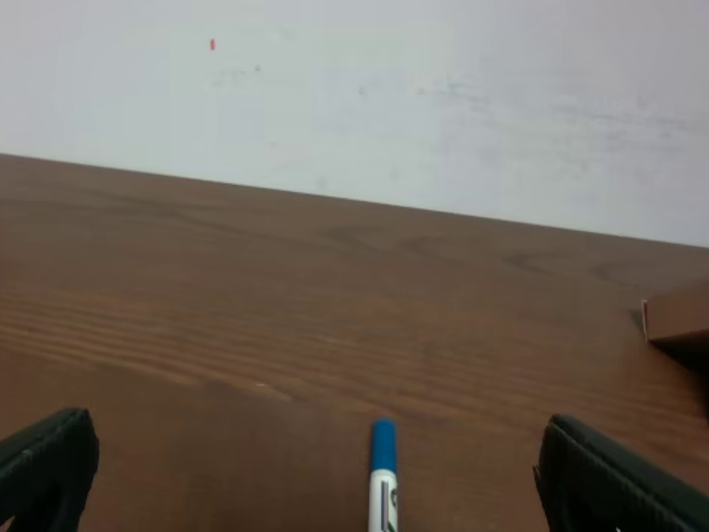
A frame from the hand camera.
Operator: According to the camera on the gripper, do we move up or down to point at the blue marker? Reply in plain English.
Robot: Pointing the TCP at the blue marker means moving it in the image down.
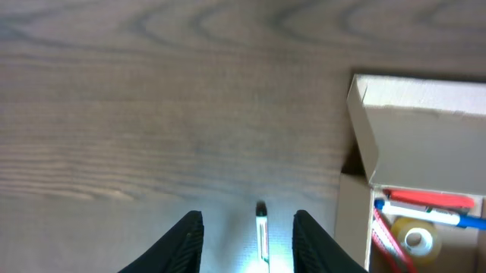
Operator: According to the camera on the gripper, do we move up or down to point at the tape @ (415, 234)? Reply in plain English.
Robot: Pointing the TCP at the tape @ (415, 234) means moving it in the image down.
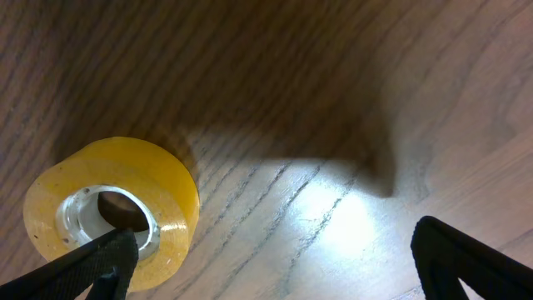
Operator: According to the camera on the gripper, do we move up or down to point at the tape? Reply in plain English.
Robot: Pointing the TCP at the tape means moving it in the image up.
